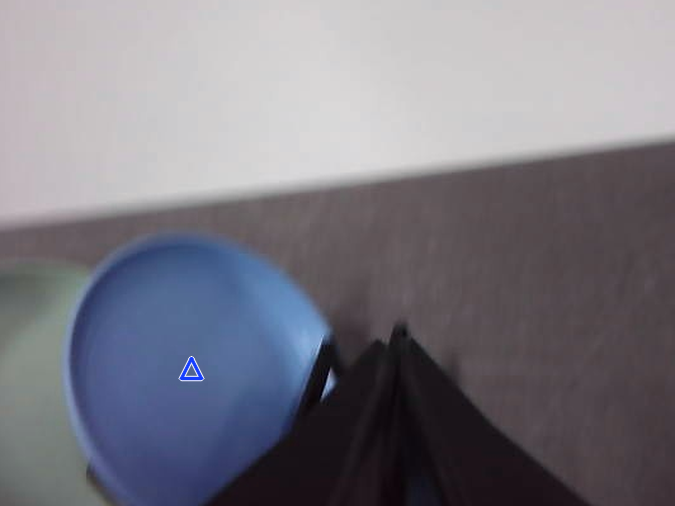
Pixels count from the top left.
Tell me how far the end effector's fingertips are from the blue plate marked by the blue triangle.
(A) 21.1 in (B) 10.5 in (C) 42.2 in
B
